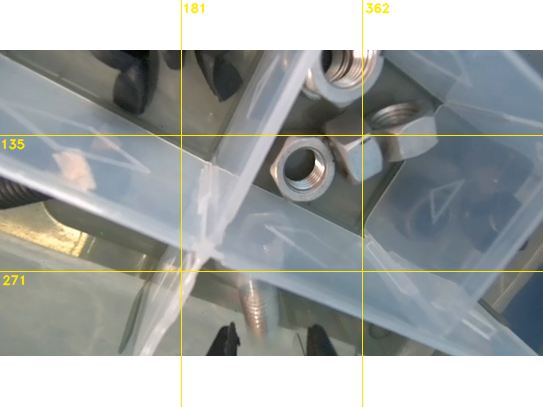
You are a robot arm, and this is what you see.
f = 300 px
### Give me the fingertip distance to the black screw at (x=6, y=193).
Roughly 9.1 centimetres.

